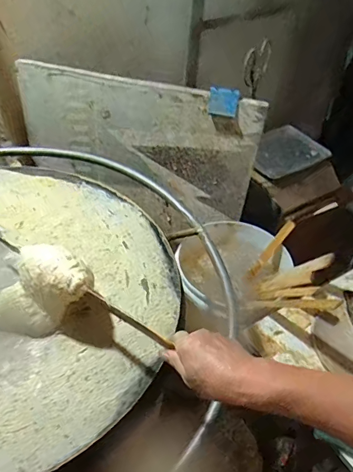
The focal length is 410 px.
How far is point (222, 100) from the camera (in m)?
0.92
